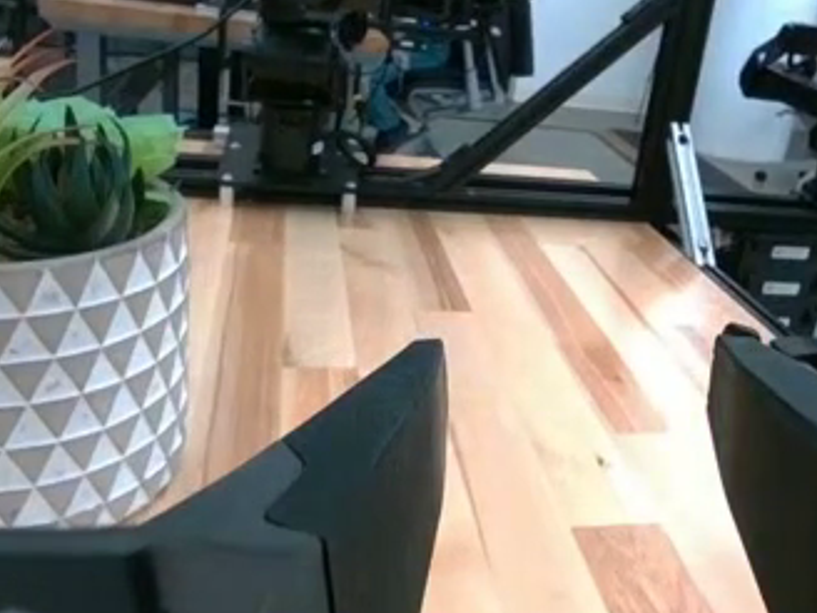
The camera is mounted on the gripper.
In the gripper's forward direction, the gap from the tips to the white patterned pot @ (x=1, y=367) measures 15.0 cm.
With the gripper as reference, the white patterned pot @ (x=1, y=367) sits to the left.
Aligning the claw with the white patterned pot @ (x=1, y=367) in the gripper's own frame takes 18.5 cm left and 8.5 cm down.
